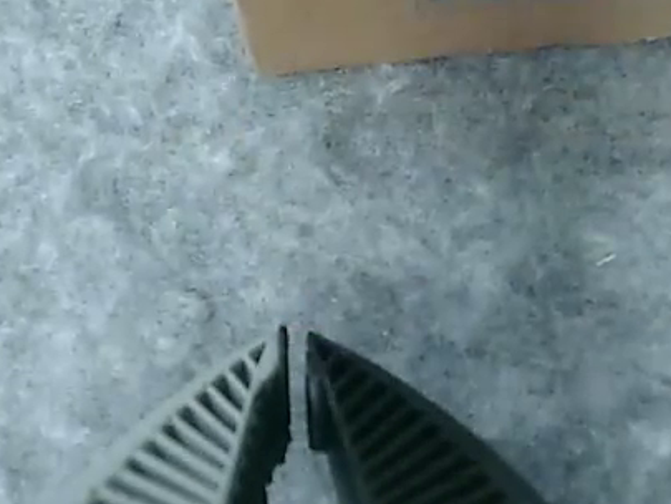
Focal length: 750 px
Give the depth of the fuzzy grey desk at (43, 163) relative to the camera. ~17.4 centimetres.
Give the depth of the point at (562, 476) relative to the camera. ~14.8 centimetres.
Give the depth of the point at (418, 239) relative to the camera. ~16.2 centimetres.
Give the depth of the point at (540, 443) relative to the camera. ~15.0 centimetres.
Give the depth of the point at (72, 173) relative to the camera. ~17.3 centimetres.
Give the depth of the point at (363, 138) relative to the camera. ~16.8 centimetres.
